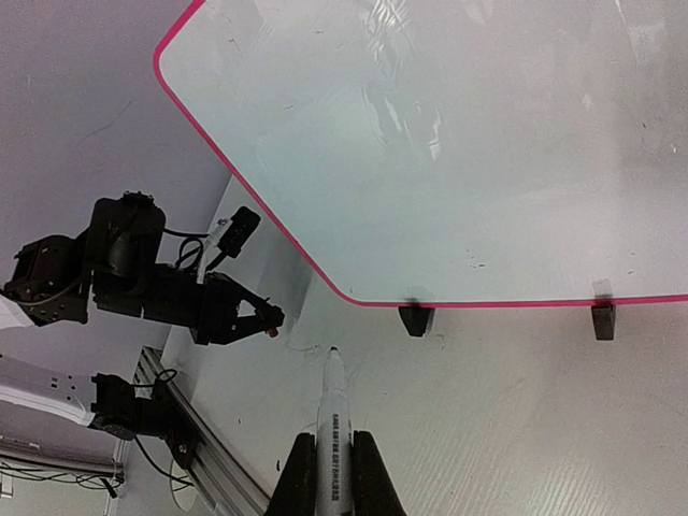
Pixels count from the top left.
Please report the distance between the lens and the white marker at x=333, y=392.
The distance between the lens and the white marker at x=333, y=392 is 109 millimetres.
Estimate the distance from the camera to the spot at pixel x=616, y=23.
The distance between the lens and the spot at pixel x=616, y=23 is 93 millimetres.
Find the distance between the spot at pixel x=608, y=191 and the camera.
From the viewpoint of this photo, the spot at pixel x=608, y=191 is 152 millimetres away.
Kindly provide the distance between the white marker at x=333, y=392 and the spot at pixel x=644, y=199.
distance from the white marker at x=333, y=392 to the spot at pixel x=644, y=199 is roughly 177 millimetres
Assess if the spot at pixel x=177, y=161 is at a larger distance from the camera than the spot at pixel x=644, y=199. (Y/N)
Y.
